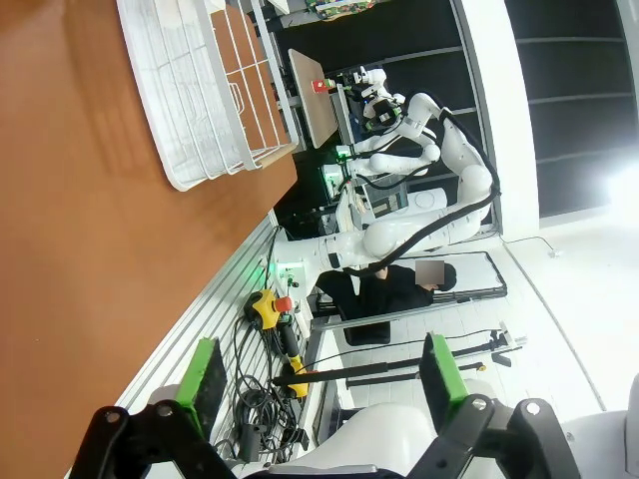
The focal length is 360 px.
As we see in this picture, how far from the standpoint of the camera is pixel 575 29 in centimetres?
271.0

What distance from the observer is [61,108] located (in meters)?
0.305

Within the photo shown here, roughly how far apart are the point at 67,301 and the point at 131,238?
0.427 ft

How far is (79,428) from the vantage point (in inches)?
10.09

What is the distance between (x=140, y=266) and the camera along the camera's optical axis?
409 mm

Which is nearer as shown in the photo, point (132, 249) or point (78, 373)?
point (78, 373)

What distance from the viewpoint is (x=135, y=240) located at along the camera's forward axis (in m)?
0.409

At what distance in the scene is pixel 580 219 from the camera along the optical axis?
12.132 ft

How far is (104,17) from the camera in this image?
14.69 inches

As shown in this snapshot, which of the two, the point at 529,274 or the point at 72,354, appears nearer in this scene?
the point at 72,354

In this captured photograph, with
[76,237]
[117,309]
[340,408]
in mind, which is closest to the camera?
[76,237]

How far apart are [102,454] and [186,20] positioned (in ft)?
1.916

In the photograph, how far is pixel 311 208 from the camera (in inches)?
85.18

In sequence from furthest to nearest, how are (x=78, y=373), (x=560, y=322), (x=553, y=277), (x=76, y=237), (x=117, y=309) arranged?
(x=553, y=277), (x=560, y=322), (x=117, y=309), (x=76, y=237), (x=78, y=373)

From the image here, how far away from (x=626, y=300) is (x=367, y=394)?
2554 mm

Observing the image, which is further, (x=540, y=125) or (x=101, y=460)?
(x=540, y=125)

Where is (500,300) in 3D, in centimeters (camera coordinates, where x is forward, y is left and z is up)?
(320.9, -177.2, -54.7)

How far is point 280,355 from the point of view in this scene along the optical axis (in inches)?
38.92

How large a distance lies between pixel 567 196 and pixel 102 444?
15.532 ft

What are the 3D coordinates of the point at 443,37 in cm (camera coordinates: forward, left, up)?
(311.3, -126.6, 211.0)

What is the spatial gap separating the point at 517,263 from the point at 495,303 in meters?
0.657

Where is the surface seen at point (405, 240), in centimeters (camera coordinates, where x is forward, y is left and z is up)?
(99.8, -24.3, 1.1)

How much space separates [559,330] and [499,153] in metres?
1.990
